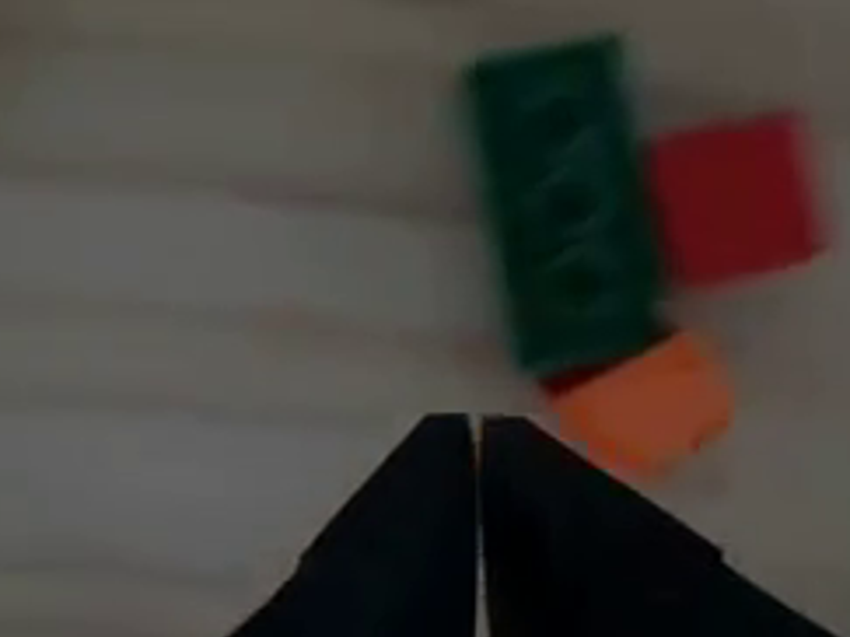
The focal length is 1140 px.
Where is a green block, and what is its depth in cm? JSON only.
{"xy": [547, 96], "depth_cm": 22.7}
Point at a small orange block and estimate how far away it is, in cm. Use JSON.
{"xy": [648, 411], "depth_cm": 22.4}
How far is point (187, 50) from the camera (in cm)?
25.3
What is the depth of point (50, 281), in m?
0.260
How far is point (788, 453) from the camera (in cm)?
25.2
